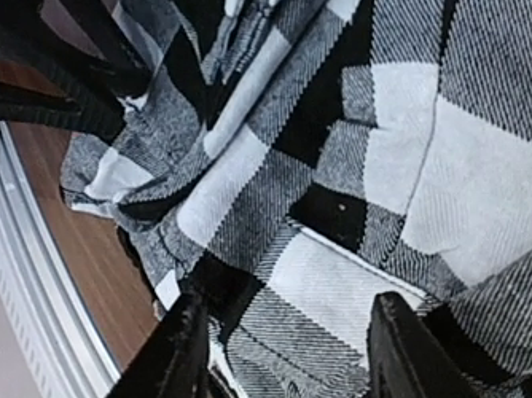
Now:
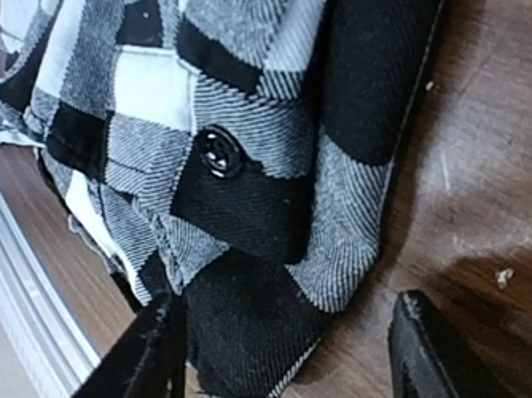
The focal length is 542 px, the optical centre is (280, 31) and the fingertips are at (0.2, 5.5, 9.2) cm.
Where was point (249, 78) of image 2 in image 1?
[496, 376]
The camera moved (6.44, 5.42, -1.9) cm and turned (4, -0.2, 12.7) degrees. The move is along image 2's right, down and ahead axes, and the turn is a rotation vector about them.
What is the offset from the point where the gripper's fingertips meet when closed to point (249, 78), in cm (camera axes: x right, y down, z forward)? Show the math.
Same point in image 1: (496, 376)
Lens distortion: too large to triangulate
Depth by eye ≈ 10.1 cm
Right of the camera = (x - centre x) * depth / focal length = (249 - 280) * 10.1 / 542 = -0.6 cm
Down from the camera = (y - centre y) * depth / focal length = (78 - 31) * 10.1 / 542 = 0.9 cm
Offset = (right, down, depth) - fingertips = (-0.6, 0.9, 10.1) - (0.2, 5.5, 9.2) = (-0.8, -4.6, 0.9) cm
Would the fingertips close on that exact spot? no
